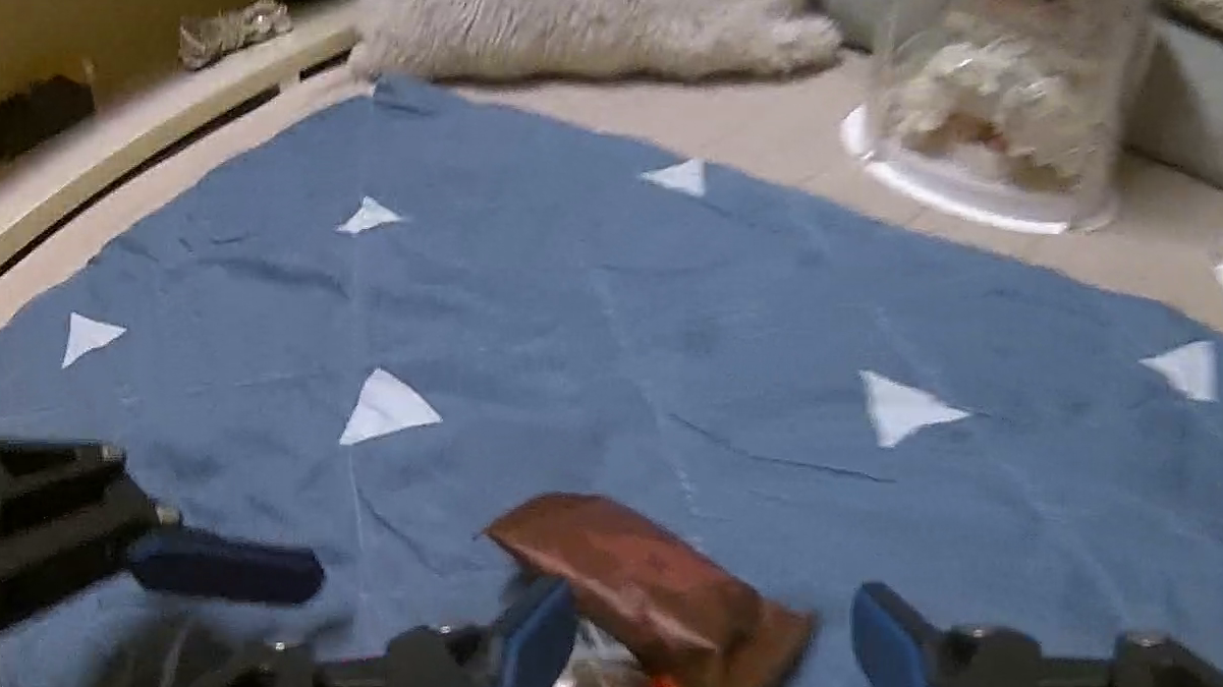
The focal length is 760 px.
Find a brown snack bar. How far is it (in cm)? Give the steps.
Position in the image: (650, 590)
Edge pixels: (507, 512), (786, 675)
Apparent size = √((786 - 507)² + (675 - 512)²) = 323 px
Physical size ≈ 8.8 cm
Distance from the camera = focal length × physical size / apparent size = 760 × 8.8 / 323 = 20.7 cm
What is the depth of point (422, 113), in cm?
40.7
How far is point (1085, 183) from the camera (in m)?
0.41
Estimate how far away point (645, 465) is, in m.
0.25
